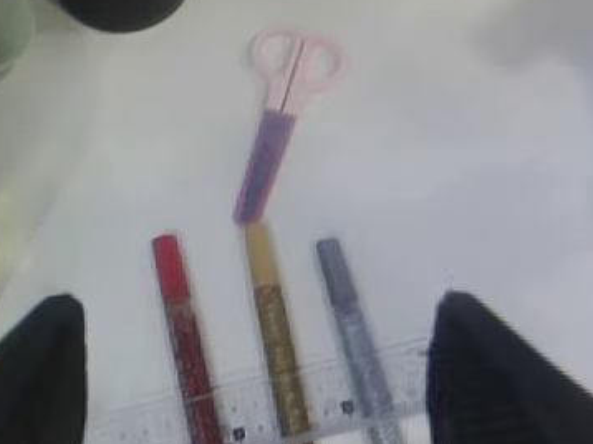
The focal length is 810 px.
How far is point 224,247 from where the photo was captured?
0.411 m

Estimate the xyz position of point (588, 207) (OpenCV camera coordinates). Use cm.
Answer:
(14.9, -0.8, 43.3)

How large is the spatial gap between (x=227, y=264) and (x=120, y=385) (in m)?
0.076

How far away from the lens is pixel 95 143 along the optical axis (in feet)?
1.393

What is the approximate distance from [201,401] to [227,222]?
0.290 ft

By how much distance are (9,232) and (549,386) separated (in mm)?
355

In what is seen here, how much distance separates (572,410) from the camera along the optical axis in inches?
3.55

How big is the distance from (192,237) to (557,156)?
0.645 ft

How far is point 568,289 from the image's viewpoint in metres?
0.418

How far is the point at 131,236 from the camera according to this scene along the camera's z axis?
410 mm

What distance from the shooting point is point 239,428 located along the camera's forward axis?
379 millimetres

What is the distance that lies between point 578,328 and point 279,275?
0.146m

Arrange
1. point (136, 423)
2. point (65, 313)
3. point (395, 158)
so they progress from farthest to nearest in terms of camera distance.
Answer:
1. point (395, 158)
2. point (136, 423)
3. point (65, 313)

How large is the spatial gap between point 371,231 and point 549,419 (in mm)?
331

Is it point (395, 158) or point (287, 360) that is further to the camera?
point (395, 158)

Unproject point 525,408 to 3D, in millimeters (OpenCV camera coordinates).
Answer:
(24, 19, 90)

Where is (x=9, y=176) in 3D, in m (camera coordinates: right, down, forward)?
(-0.149, -0.023, 0.415)

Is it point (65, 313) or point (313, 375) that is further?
point (313, 375)

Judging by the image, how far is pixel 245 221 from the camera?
414 mm

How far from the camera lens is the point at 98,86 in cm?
43.6

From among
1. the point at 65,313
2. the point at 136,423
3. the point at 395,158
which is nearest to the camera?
the point at 65,313

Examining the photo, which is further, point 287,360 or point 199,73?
point 199,73

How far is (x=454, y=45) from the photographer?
460 mm
